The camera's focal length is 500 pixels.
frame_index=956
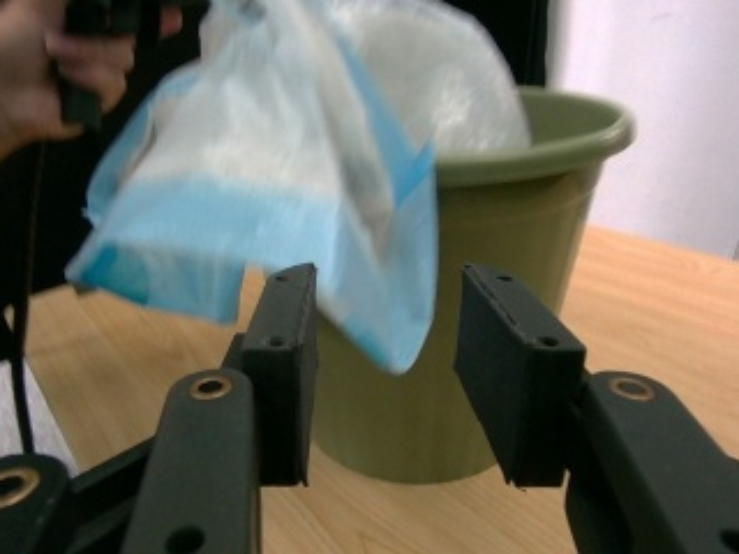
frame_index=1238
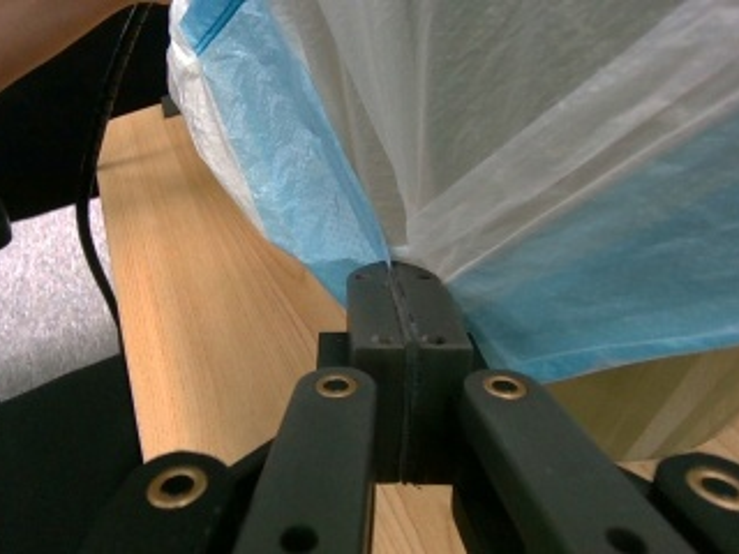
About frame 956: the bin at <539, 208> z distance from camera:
21.6 centimeters
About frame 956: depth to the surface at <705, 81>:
157.7 centimeters
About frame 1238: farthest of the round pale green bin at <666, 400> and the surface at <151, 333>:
The surface at <151, 333>
